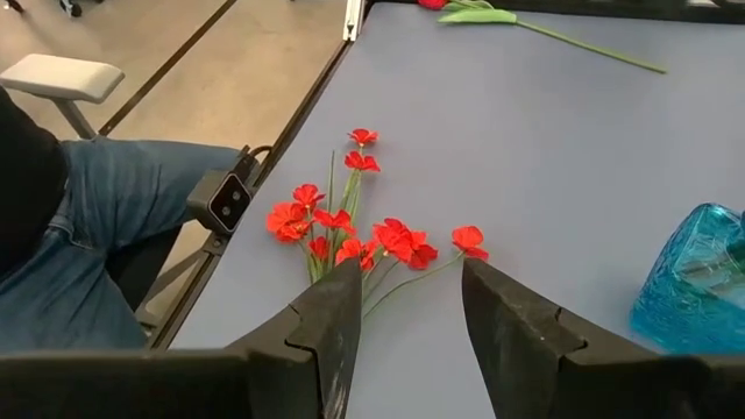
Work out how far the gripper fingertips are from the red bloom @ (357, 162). 0.263 metres.
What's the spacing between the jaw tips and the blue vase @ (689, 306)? 0.197 metres.
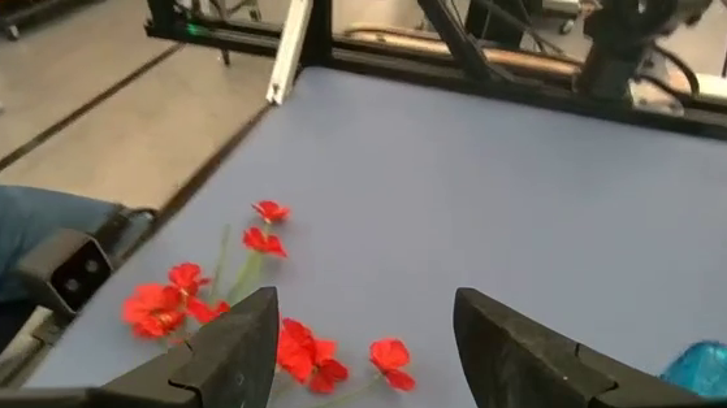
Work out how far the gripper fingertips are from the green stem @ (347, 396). 0.170 metres.
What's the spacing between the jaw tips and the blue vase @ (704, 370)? 0.165 metres.
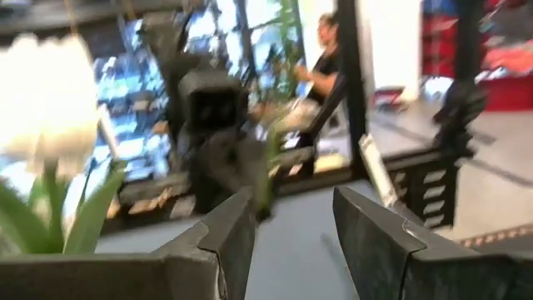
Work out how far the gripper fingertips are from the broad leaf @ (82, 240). 0.094 metres.
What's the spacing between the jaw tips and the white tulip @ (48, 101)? 0.097 metres.
